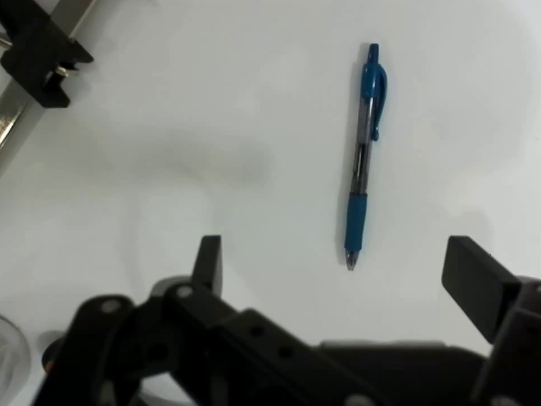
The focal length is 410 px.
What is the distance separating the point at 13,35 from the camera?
9.61 inches

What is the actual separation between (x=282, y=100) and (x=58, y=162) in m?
0.164

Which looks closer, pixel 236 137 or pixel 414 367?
pixel 414 367

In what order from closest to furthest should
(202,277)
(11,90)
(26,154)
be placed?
(202,277)
(11,90)
(26,154)

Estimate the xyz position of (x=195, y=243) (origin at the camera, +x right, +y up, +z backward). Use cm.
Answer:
(-5.4, -2.9, -29.5)

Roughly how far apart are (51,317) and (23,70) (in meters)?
0.199

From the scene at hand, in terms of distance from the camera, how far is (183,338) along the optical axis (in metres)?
0.113

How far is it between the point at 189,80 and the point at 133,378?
0.194 meters

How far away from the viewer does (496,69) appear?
0.236 m

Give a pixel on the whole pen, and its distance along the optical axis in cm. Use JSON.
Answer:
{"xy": [360, 152], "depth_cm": 25.4}

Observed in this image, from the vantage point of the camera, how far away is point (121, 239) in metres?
0.302

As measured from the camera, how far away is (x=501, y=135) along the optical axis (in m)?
0.247

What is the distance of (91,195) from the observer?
0.293 metres

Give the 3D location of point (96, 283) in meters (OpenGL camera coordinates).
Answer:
(-0.136, -0.063, -0.318)

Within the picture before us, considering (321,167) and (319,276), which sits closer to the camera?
(321,167)

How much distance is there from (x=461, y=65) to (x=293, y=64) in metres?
0.094

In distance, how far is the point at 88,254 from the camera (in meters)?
0.310

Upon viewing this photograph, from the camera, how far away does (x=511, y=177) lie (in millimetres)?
254
